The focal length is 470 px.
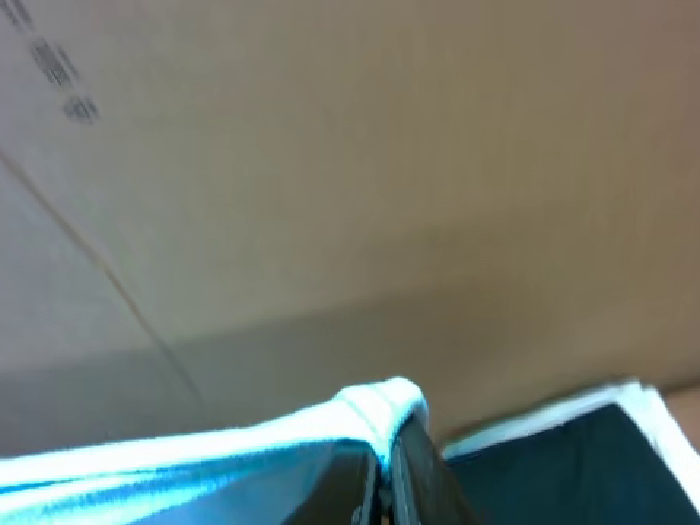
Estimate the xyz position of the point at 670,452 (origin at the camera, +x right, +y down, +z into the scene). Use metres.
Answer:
(0.309, 0.184, 0.433)

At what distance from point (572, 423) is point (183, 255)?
0.403 meters

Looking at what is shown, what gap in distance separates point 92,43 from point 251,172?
10.0 centimetres

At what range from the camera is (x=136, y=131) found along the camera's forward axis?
0.861 ft

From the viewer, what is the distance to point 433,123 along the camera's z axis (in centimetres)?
28.6

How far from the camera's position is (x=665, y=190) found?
0.358m

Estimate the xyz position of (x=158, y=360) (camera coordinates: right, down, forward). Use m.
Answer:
(-0.155, 0.080, 0.398)

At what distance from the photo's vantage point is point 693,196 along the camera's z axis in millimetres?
367

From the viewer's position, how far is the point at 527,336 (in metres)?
0.467

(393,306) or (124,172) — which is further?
(393,306)

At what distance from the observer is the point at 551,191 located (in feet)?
1.115

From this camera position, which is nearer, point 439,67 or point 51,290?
point 439,67

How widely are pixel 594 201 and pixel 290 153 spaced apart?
235 mm

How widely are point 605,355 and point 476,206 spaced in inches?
12.31

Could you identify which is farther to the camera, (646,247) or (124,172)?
(646,247)

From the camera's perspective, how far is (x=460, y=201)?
1.090 feet

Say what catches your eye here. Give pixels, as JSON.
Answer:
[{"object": "T-shirt", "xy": [140, 467]}]

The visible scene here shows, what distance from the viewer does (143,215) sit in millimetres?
299
